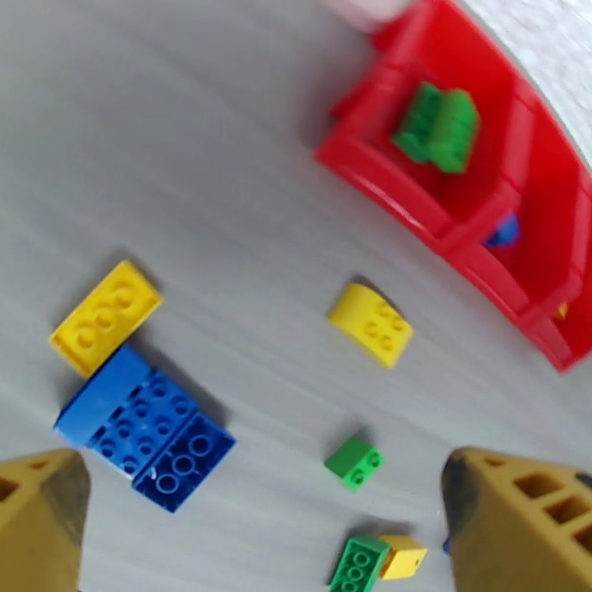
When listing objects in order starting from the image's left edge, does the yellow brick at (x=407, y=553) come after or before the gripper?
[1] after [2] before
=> [1] after
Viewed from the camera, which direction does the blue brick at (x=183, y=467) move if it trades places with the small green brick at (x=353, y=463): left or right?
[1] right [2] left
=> [1] right
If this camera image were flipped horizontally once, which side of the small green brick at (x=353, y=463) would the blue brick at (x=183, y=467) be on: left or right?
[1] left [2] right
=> [2] right
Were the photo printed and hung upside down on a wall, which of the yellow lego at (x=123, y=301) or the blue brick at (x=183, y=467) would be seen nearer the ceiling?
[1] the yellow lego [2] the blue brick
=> [2] the blue brick
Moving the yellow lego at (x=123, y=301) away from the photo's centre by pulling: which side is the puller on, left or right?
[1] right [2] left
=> [2] left
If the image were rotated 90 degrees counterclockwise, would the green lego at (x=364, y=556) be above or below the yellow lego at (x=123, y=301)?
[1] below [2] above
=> [2] above
